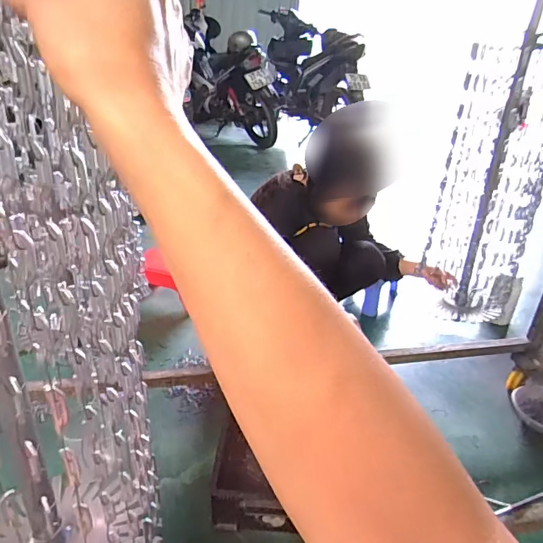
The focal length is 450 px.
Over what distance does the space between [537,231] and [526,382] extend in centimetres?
105.5

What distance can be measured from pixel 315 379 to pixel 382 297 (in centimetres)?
157.9

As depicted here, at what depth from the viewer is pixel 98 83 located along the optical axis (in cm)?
18.4

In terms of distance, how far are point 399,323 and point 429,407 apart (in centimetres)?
67.4

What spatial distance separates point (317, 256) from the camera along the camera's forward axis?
4.339ft

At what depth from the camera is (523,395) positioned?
50.29 inches

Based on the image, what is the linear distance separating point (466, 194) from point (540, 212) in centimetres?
133.6

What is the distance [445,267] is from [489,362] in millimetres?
354

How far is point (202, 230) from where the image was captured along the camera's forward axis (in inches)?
7.29

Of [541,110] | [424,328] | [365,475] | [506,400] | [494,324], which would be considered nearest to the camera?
[365,475]

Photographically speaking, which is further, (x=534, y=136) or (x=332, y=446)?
(x=534, y=136)

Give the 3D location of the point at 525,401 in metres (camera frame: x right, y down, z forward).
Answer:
(0.731, 0.372, 1.272)

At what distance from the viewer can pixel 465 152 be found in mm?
1077

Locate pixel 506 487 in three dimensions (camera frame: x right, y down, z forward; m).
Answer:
(0.580, 0.529, 1.094)

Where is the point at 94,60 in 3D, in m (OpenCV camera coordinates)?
(-0.071, -0.085, 0.183)

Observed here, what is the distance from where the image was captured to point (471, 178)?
1061mm

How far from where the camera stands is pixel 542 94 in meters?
0.97

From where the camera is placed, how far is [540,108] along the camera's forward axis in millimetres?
976

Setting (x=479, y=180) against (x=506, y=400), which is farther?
(x=506, y=400)

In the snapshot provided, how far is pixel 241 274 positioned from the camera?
18.3 cm

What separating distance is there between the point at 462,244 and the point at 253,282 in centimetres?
106.1

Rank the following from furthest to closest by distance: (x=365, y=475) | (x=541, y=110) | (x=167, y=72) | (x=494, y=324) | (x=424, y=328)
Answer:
(x=424, y=328), (x=494, y=324), (x=541, y=110), (x=167, y=72), (x=365, y=475)

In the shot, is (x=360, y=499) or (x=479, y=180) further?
(x=479, y=180)
